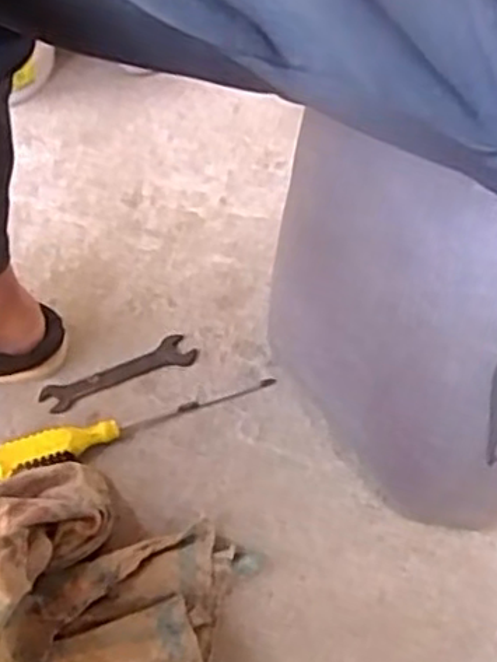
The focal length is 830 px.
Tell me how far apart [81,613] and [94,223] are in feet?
1.353

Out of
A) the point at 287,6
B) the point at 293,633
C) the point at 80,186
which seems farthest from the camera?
the point at 80,186

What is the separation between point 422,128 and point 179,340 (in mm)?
413

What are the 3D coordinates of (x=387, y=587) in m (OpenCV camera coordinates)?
(0.109, 0.202, 0.633)

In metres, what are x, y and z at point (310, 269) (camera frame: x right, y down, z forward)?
(0.044, -0.042, 0.622)

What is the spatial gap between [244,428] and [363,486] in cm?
11.3

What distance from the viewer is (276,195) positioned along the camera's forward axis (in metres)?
0.874

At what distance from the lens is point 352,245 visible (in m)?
0.558

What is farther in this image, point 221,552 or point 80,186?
point 80,186

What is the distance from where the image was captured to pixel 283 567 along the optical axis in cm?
64.0

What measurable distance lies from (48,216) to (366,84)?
1.712ft

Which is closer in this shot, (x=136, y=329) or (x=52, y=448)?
(x=52, y=448)

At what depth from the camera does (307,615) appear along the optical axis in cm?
61.4

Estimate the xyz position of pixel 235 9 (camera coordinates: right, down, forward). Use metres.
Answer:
(-0.006, -0.133, 0.378)

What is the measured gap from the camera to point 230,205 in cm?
86.9

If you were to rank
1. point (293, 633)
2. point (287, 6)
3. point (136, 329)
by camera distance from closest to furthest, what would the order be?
1. point (287, 6)
2. point (293, 633)
3. point (136, 329)

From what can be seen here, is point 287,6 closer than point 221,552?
Yes

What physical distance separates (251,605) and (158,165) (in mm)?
480

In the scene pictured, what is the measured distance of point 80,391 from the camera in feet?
2.360

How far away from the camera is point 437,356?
0.531 metres

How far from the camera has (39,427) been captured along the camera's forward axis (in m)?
0.697

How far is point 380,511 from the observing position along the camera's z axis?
2.216 feet

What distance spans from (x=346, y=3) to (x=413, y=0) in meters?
0.031
